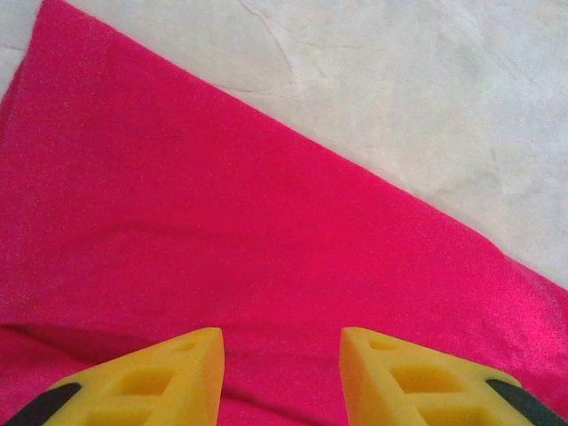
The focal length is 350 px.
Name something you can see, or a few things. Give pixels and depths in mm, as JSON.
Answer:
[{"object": "red fabric", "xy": [222, 222], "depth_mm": 158}]

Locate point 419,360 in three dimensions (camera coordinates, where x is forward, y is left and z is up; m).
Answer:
(0.071, -0.029, -0.030)

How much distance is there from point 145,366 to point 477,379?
64 mm

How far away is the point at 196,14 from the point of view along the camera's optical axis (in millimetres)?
140

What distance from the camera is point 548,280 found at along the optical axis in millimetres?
294

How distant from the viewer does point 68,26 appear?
12.2cm

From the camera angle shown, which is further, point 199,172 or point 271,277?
point 271,277

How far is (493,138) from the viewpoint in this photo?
9.18 inches

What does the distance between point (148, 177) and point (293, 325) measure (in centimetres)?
10.3

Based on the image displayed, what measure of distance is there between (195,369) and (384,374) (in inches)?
1.43

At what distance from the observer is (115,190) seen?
13.7 cm

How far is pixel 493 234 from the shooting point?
9.99 inches

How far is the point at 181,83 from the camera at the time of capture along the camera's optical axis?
0.14m

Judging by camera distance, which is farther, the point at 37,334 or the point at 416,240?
the point at 416,240

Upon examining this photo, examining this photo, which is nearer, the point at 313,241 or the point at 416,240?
the point at 313,241

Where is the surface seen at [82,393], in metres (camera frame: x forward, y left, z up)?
(0.060, 0.034, -0.031)

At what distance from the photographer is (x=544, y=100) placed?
24.8 cm

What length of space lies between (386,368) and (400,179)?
0.506ft
